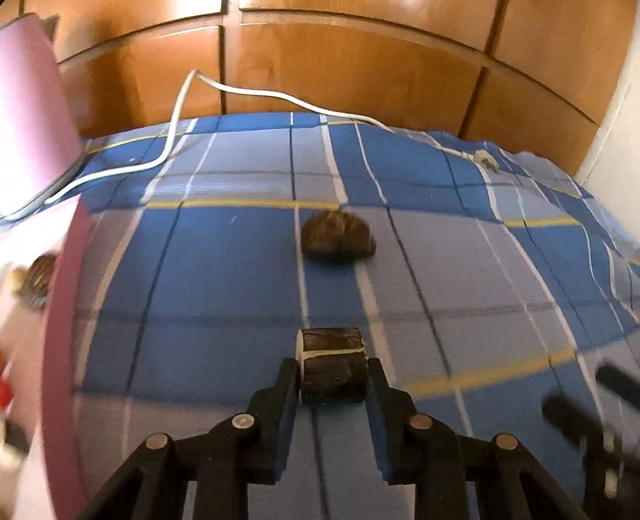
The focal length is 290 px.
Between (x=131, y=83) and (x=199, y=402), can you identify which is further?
(x=131, y=83)

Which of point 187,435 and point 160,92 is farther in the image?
point 160,92

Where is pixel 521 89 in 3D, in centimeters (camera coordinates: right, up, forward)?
(35.1, 31.9, 35.5)

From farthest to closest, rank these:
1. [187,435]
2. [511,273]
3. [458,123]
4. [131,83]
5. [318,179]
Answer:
[458,123] > [131,83] > [318,179] > [511,273] > [187,435]

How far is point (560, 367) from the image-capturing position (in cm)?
14.6

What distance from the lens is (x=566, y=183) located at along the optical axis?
40.6 cm

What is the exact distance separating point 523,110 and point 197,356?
1.994 feet

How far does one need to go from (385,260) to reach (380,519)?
0.531 ft

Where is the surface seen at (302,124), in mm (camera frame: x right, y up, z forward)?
(-23, 171, 335)

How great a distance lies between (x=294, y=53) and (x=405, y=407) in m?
0.422

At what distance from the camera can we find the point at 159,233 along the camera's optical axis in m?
0.193

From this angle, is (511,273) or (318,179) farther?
(318,179)

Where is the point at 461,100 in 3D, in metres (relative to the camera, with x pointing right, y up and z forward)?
(0.229, 0.273, 0.384)

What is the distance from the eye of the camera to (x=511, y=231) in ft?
0.836

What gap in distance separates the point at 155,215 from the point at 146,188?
50 millimetres

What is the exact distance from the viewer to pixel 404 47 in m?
0.323

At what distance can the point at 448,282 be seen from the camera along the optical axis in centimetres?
19.4

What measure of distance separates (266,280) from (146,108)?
0.379 meters

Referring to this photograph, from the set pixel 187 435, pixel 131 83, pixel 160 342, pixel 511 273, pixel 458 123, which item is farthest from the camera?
pixel 458 123

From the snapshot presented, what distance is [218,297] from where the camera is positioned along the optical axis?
0.532ft

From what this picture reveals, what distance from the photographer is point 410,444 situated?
0.060 metres

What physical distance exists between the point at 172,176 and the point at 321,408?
24.3 cm

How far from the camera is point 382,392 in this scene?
8.2 centimetres
